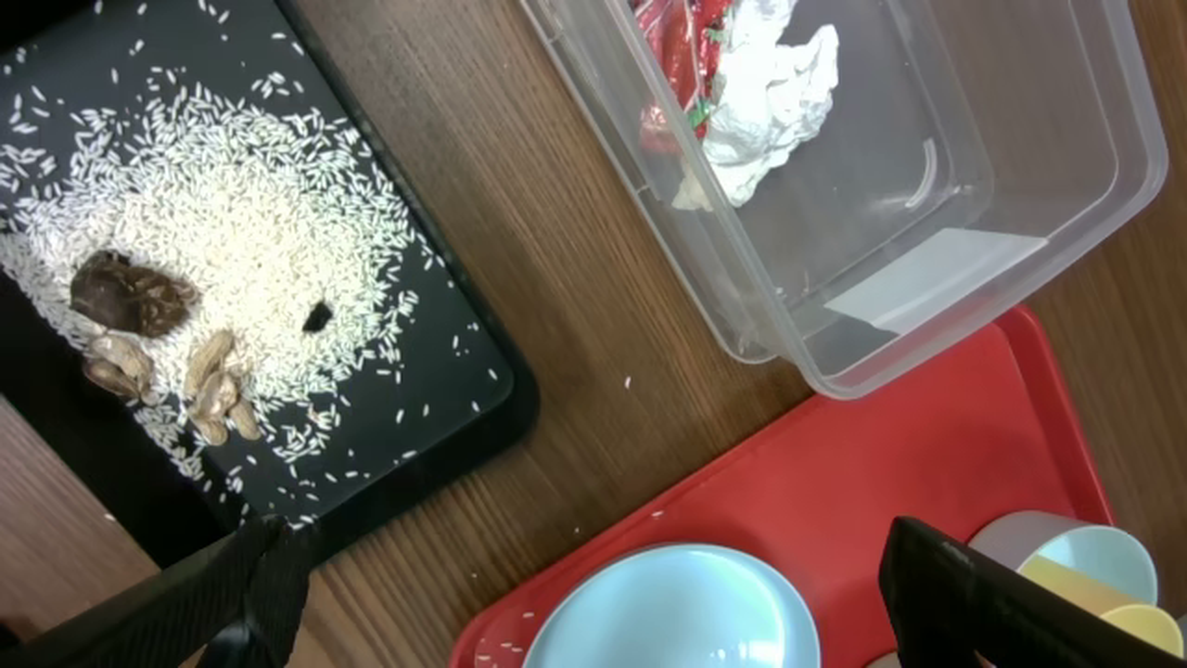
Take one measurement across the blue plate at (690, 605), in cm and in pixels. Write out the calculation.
Real size ~ 15.2 cm
Opposite edges: (561, 606), (805, 606)
Apparent size = 805 - 561 = 244 px
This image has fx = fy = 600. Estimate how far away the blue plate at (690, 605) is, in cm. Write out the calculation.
Depth = focal length * real size / apparent size = 600 * 15.2 / 244 = 37.4 cm
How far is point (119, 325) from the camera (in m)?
0.274
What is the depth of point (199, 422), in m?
0.293
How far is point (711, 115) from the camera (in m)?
0.284
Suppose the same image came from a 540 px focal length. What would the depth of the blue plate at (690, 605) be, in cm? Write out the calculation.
Depth = focal length * real size / apparent size = 540 * 15.2 / 244 = 33.6 cm
